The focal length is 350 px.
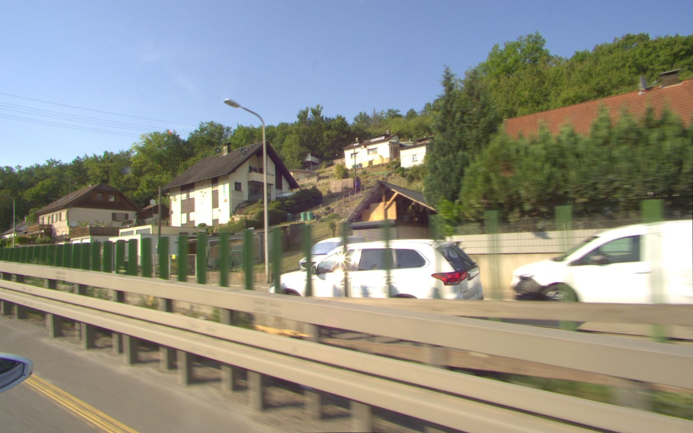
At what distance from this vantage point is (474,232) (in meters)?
11.6

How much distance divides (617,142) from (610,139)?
0.18 m

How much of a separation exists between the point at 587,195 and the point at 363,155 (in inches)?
2213

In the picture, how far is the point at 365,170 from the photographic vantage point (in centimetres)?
6032

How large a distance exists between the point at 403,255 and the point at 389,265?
3.09 meters

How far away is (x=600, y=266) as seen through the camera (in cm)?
709

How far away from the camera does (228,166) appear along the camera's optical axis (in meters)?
42.1

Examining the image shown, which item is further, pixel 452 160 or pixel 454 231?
pixel 452 160

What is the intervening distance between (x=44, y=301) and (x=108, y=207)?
58.5 m

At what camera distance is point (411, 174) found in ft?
144

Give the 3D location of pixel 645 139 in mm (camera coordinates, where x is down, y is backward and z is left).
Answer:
(-1982, -8760, -7392)

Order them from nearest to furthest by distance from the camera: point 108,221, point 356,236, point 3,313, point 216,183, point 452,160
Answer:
point 3,313
point 452,160
point 356,236
point 216,183
point 108,221

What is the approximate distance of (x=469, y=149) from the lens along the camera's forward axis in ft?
53.8

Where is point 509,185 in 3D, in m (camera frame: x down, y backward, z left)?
(-1.05, -10.30, -4.74)

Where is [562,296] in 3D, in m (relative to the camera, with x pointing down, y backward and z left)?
(1.46, -7.32, -4.46)

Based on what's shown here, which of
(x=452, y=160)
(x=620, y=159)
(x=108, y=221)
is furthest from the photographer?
(x=108, y=221)

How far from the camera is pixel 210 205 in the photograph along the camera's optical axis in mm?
42515

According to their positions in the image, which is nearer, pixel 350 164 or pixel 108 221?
pixel 108 221

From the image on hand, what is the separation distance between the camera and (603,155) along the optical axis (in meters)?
9.18

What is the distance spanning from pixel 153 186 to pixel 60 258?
242ft

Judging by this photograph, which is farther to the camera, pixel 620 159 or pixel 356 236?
pixel 356 236

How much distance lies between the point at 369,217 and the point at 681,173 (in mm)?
14107

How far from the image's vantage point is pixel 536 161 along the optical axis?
10.0m
